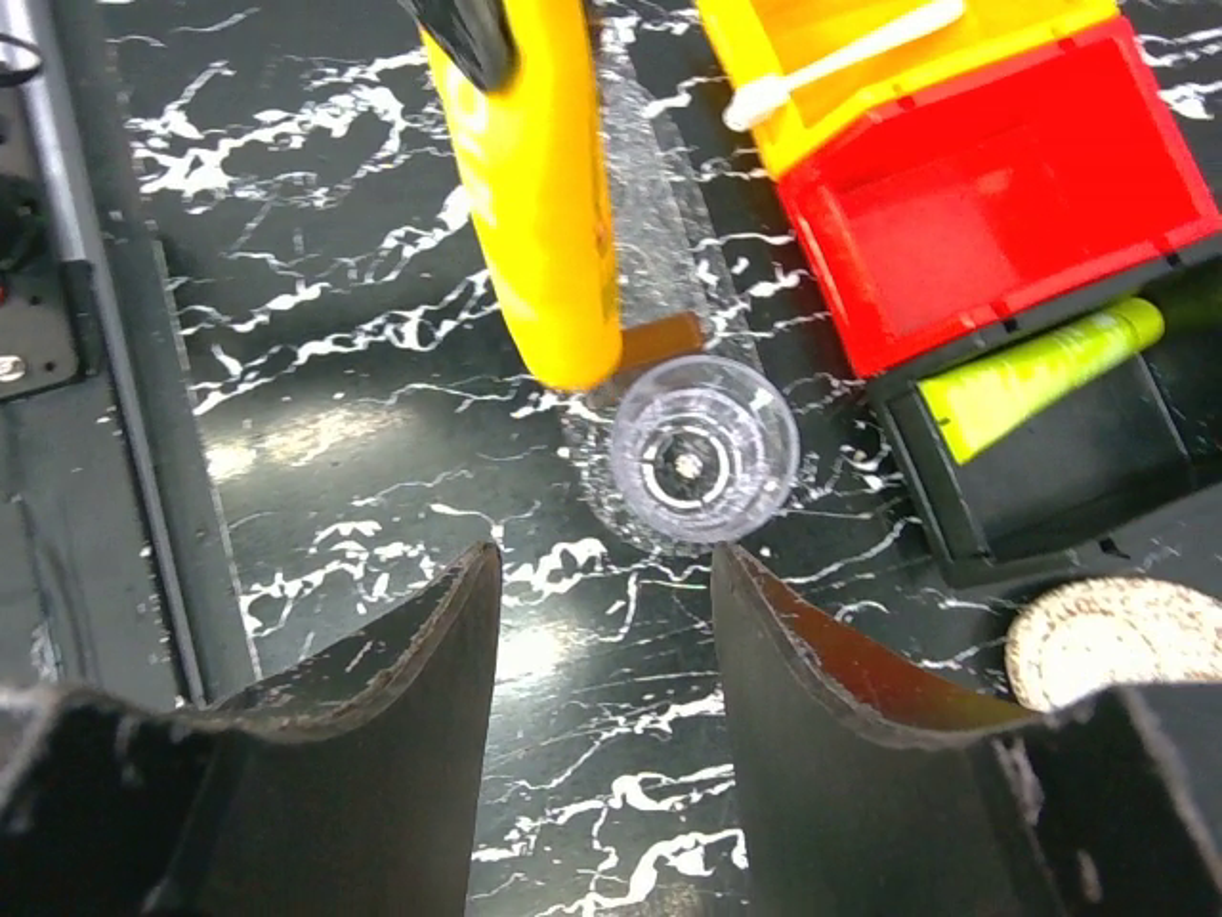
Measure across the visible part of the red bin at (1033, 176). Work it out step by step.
True size ≈ 11.9 cm
Edge pixels: (949, 81), (1039, 302)
Size in pixels = √((1039 - 949)² + (302 - 81)²) = 239 px
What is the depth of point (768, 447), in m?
0.363
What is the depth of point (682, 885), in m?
0.400
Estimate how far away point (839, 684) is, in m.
0.079
